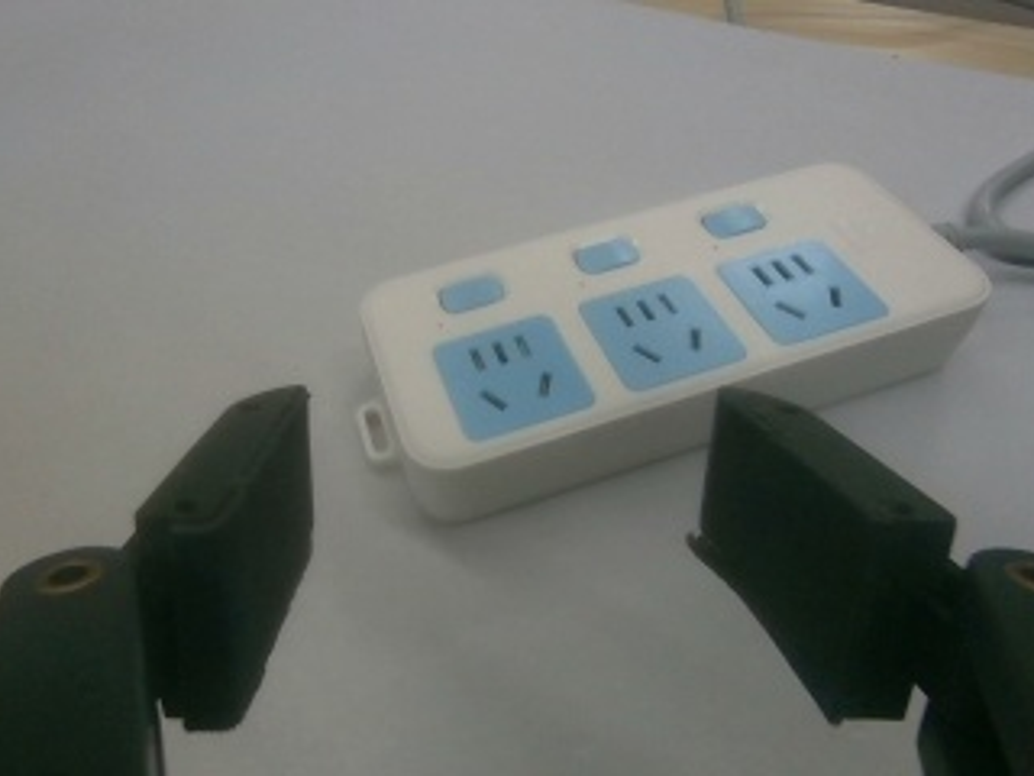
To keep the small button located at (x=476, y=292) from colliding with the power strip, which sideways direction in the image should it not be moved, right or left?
Right.

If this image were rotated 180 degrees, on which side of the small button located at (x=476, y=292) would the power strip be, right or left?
Left.

